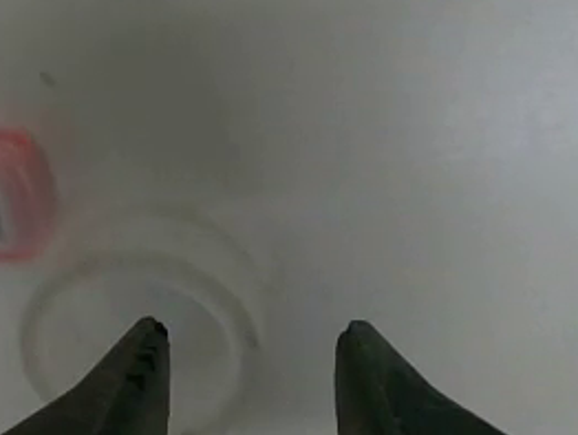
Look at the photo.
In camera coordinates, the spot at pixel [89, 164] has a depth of 18 cm.
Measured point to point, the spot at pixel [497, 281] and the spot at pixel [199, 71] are 8 cm apart.
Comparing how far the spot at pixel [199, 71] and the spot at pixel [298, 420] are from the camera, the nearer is the spot at pixel [199, 71].
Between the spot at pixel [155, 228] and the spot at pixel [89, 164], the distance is 2 cm.
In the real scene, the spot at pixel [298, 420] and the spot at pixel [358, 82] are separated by 8 cm, point to point.
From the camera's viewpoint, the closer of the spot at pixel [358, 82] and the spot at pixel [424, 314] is the spot at pixel [358, 82].
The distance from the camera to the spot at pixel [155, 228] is 18 cm.
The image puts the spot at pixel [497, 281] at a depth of 19 cm.
